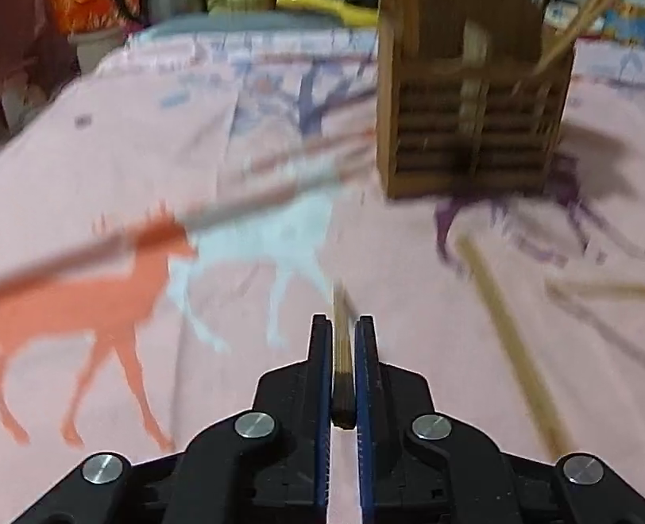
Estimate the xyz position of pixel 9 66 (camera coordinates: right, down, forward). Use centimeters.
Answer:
(-126.4, -73.4, 153.8)

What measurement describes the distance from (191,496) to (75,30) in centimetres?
223.1

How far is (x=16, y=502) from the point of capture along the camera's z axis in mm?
190

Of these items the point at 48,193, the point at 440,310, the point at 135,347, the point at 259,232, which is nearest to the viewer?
the point at 135,347

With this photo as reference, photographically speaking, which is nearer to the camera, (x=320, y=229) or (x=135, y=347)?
(x=135, y=347)

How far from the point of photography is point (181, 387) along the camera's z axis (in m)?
0.255

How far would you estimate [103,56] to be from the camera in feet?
5.927

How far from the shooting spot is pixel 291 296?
307 millimetres

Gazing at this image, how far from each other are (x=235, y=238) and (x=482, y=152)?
20.2 cm

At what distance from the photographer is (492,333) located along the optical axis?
280mm

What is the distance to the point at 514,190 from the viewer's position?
0.386 meters

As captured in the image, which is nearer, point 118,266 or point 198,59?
point 118,266

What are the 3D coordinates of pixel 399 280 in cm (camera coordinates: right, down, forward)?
(5.0, 1.3, 31.7)

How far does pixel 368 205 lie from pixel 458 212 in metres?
0.071

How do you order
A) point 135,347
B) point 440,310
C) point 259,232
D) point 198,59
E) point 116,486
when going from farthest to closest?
point 198,59
point 259,232
point 440,310
point 135,347
point 116,486

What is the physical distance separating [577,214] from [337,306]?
21.9 centimetres

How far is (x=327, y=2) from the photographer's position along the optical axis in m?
0.813

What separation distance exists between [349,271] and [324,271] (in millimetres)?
17

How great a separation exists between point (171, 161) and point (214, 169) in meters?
0.048

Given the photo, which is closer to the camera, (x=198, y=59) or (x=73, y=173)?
(x=73, y=173)

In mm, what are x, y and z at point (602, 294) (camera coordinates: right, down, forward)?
(191, 27, 296)

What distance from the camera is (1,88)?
148.5 cm

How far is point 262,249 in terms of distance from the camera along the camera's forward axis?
341mm
